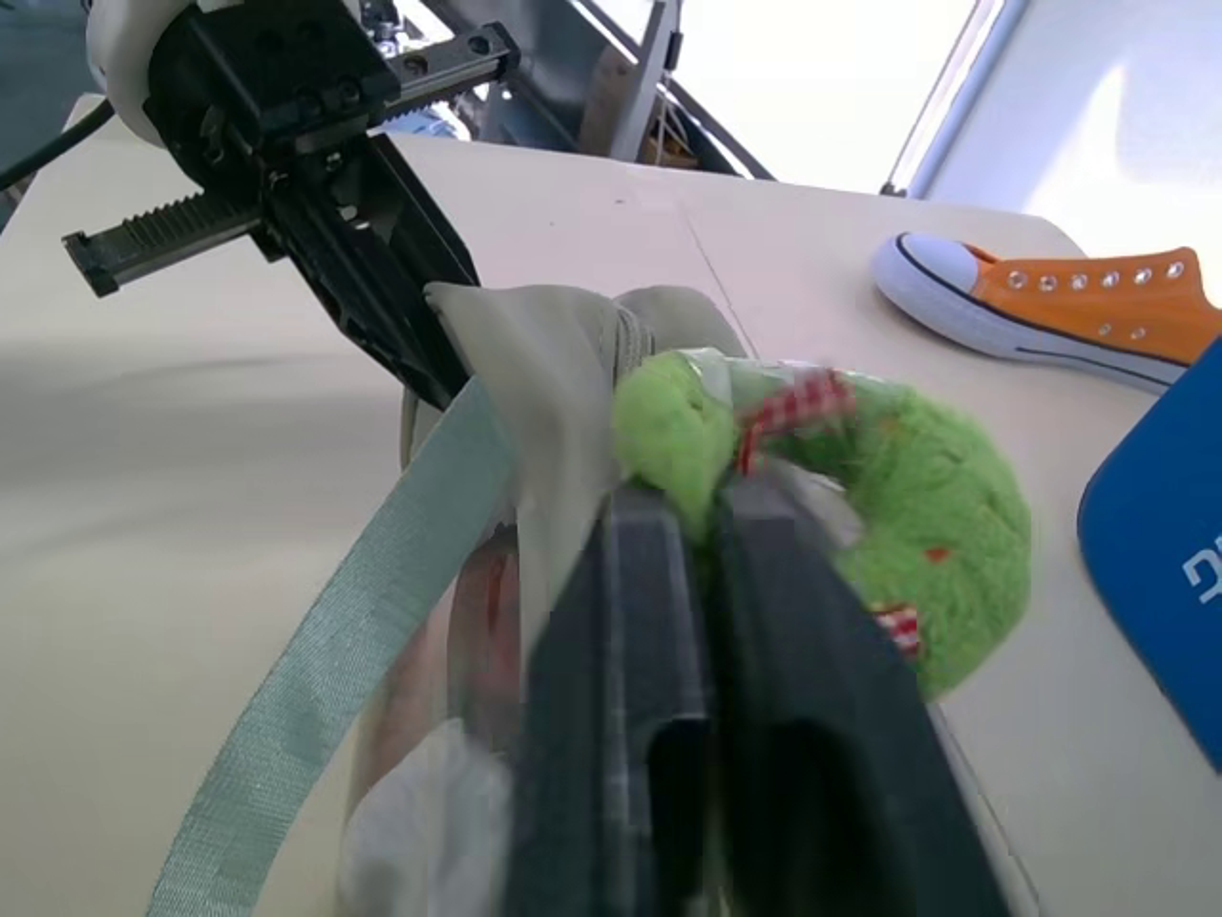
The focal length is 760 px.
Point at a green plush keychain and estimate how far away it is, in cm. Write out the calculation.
Pixel: (944, 549)
Edge pixels: (648, 361), (1024, 607)
Size in the image = sqrt((1024 - 648)^2 + (607 - 361)^2) = 449 px
Real size ≈ 5.6 cm
Depth = focal length * real size / size in the image = 760 * 5.6 / 449 = 9.5 cm
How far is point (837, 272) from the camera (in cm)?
53.4
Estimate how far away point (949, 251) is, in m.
0.471
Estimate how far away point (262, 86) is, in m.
0.158
